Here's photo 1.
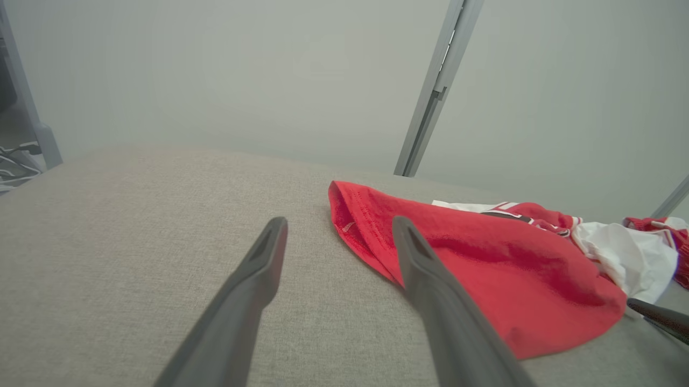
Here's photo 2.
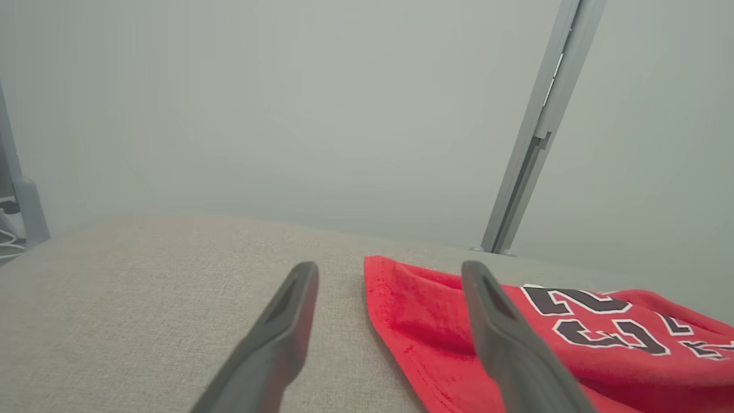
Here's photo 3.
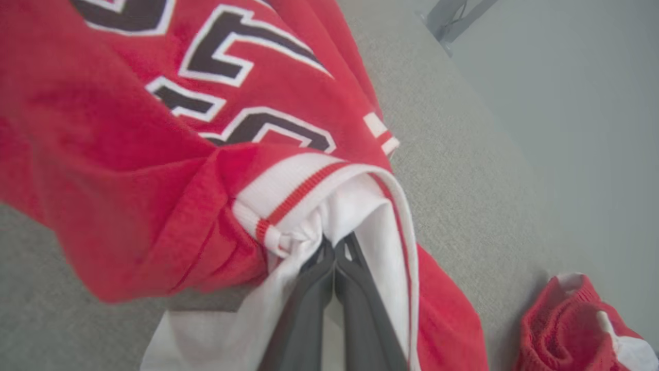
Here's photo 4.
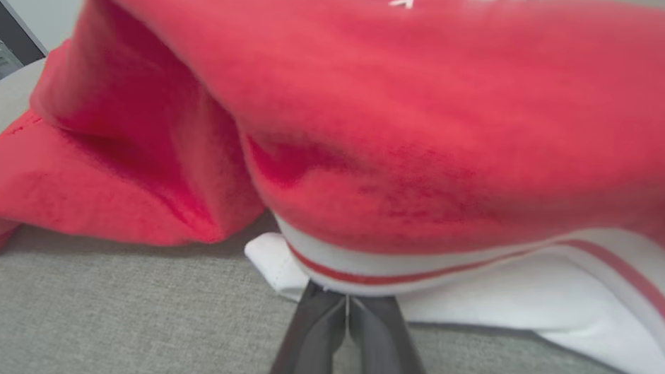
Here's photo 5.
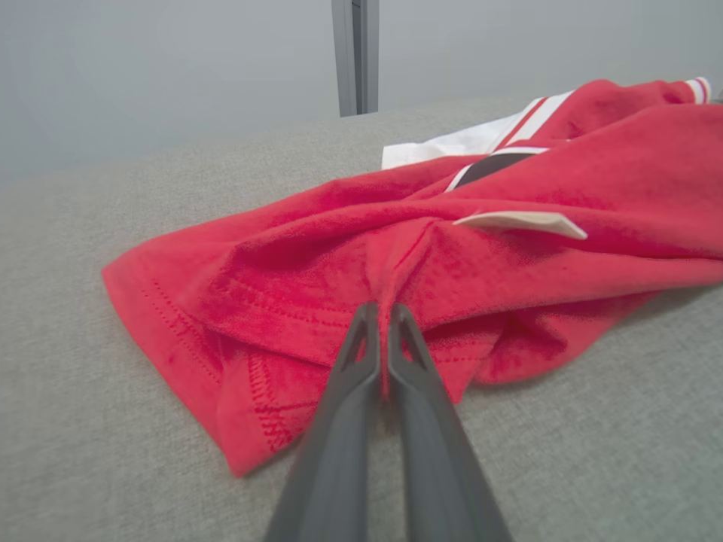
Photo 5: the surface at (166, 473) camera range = 11.3 cm
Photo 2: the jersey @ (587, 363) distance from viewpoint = 21.2 cm
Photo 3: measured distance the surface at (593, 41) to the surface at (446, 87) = 31.6 cm
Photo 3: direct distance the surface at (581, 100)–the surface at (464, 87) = 29.9 cm
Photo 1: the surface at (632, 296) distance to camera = 24.7 cm
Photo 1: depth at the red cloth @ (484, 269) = 22.9 cm
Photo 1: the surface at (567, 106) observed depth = 70.1 cm
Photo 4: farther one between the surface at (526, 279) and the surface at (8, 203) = the surface at (8, 203)
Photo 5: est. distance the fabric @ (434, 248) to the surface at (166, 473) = 10.2 cm
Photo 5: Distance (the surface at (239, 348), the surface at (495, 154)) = 11.8 cm
